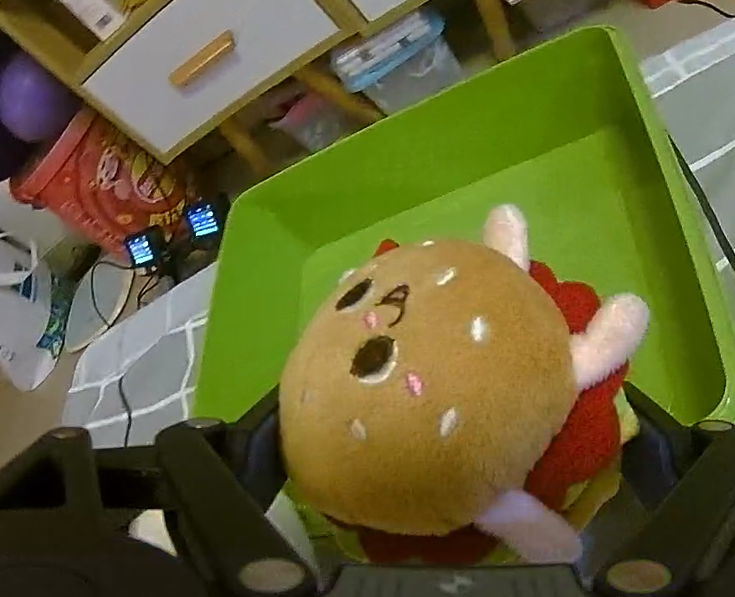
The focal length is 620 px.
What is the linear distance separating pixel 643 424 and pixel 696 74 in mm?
268

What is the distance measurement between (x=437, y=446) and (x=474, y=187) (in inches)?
11.40

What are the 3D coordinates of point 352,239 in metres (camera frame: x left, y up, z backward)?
(0.010, 0.037, -0.400)

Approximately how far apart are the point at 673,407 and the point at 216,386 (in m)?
0.23

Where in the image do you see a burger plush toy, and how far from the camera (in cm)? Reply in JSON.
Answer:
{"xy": [433, 384], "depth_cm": 8.7}

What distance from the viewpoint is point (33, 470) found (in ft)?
0.25

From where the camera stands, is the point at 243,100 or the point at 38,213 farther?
the point at 38,213

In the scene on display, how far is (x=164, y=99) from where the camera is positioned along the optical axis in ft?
2.88

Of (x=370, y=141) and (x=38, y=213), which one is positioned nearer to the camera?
(x=370, y=141)

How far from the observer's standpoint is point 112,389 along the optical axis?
49.4cm

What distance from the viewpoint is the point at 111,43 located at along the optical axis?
790 mm

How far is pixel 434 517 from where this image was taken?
0.09 m

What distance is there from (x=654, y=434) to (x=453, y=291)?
4.5 cm

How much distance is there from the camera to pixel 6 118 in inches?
36.55

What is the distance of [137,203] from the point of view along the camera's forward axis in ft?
3.63

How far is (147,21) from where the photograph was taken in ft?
2.52

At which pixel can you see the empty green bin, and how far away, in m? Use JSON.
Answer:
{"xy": [684, 201], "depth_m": 0.198}

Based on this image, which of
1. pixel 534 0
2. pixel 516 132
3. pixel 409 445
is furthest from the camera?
pixel 534 0

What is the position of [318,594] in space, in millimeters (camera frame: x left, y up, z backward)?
(6, -30, -59)
